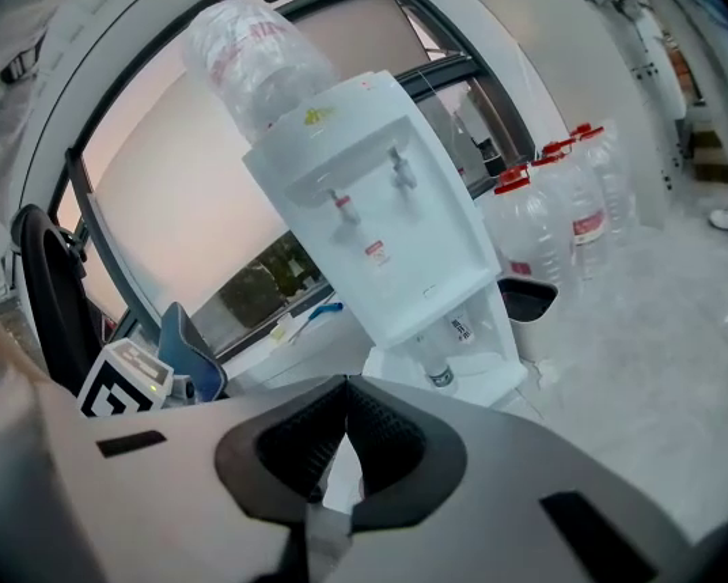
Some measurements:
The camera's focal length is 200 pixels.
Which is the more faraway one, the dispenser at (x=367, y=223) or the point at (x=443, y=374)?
the point at (x=443, y=374)
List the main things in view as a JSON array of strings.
["water dispenser", "large clear water bottle", "plastic jugs with red caps", "bin", "window", "chair", "gripper"]
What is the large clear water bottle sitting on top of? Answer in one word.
Dispenser
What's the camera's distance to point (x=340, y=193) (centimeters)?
approx. 28.7 centimeters
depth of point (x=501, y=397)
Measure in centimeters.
approx. 51.2 centimeters
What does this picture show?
A wide-angle view over a gripper shows a white water dispenser by a window, with empty plastic jugs with red caps on the floor beside it.
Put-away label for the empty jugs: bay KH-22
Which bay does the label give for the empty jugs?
Bay KH-22
